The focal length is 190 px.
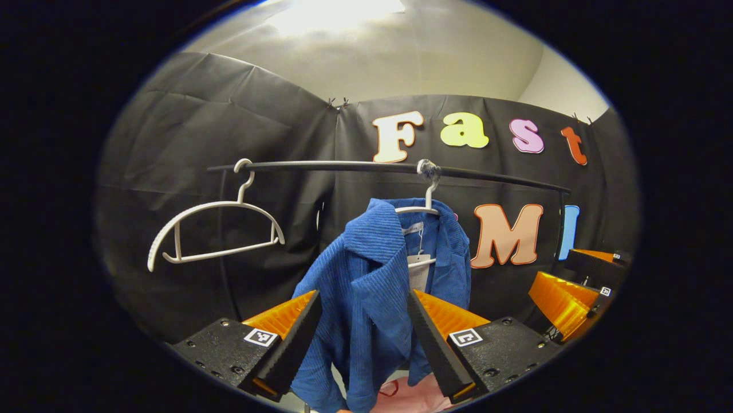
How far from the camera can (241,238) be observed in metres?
0.505

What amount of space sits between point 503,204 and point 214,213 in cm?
102.8

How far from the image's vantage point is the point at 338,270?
0.161 meters

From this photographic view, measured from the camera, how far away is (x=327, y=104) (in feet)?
3.001

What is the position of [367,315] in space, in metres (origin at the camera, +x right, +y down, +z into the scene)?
(0.000, 0.117, 0.153)

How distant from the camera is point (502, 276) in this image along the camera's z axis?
1.802 ft

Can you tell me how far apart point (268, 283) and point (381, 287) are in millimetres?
638

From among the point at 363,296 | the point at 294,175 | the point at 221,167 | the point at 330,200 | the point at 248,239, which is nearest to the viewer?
the point at 363,296

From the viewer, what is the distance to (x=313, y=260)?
82.6 cm

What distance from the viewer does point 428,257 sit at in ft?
0.891

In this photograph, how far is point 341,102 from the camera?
40.11 inches

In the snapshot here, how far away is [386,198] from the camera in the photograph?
804 millimetres

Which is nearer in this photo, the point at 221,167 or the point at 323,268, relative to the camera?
the point at 323,268

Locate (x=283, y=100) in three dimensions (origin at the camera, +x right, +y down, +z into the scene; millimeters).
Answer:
(-395, -585, 647)

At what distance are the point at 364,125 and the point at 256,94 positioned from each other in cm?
60.2

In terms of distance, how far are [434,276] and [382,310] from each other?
15.6 centimetres

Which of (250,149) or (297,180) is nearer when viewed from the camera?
(250,149)

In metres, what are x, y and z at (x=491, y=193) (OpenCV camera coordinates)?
(0.489, -0.074, 0.602)

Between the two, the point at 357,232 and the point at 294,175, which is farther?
the point at 294,175

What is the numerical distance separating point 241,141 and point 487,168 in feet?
3.168

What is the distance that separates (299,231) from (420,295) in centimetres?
71.8

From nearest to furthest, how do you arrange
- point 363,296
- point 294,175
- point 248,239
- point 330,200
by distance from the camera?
point 363,296
point 248,239
point 294,175
point 330,200

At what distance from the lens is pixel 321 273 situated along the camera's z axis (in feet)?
0.490
